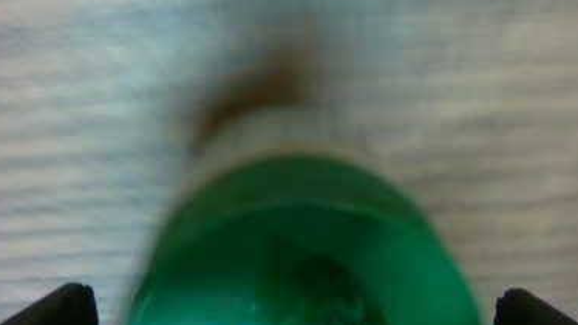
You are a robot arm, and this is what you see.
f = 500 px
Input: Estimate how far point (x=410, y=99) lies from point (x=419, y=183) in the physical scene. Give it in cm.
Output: Approx. 2.9 centimeters
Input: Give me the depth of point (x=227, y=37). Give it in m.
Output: Approx. 0.153 meters
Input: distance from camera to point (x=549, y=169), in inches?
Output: Approx. 6.6 inches
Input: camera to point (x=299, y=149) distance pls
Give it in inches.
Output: Approx. 6.4 inches
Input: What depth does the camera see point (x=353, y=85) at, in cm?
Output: Approx. 15.8 centimeters
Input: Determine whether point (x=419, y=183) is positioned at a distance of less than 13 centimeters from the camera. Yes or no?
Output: No
